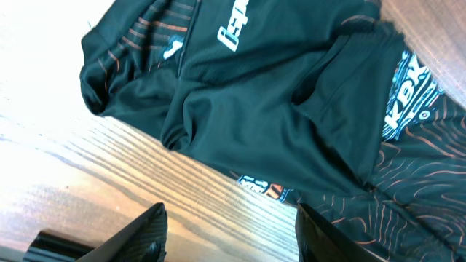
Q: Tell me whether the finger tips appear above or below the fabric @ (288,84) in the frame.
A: Below
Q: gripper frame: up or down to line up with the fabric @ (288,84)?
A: Up
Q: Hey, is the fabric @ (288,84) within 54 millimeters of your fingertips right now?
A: No
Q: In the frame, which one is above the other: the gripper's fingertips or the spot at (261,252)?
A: The gripper's fingertips
